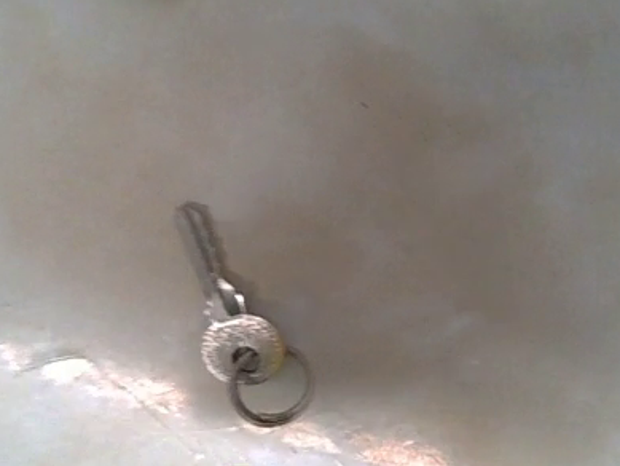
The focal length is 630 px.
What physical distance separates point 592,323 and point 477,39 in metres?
0.06

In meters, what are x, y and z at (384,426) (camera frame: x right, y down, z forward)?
(0.014, 0.037, 0.118)

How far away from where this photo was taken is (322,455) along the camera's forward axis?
0.12m

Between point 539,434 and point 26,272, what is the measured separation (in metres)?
0.10

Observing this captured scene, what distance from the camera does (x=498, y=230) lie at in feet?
0.37

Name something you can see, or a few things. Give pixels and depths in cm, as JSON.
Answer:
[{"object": "table", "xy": [571, 192], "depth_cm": 11.0}]

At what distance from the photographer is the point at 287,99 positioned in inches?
4.24

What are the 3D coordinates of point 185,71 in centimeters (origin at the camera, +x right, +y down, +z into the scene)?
(-2.1, -2.7, 10.7)

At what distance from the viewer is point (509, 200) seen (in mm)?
111

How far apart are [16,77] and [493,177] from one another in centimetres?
8.3

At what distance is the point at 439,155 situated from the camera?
0.11m

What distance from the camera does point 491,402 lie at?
117 mm

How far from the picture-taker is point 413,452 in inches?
4.69

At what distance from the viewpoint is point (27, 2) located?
4.13 inches
